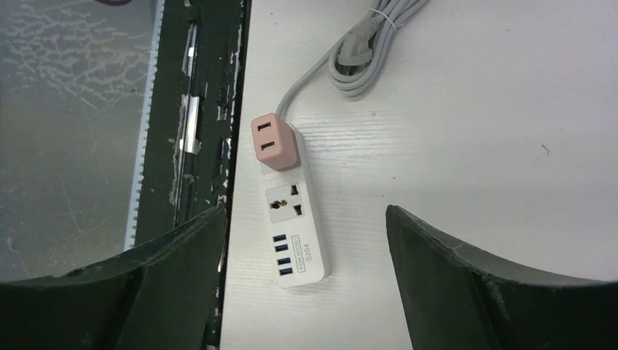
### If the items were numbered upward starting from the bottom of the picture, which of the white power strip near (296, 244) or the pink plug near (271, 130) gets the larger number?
the pink plug

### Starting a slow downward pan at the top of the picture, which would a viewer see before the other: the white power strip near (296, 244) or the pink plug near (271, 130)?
the pink plug

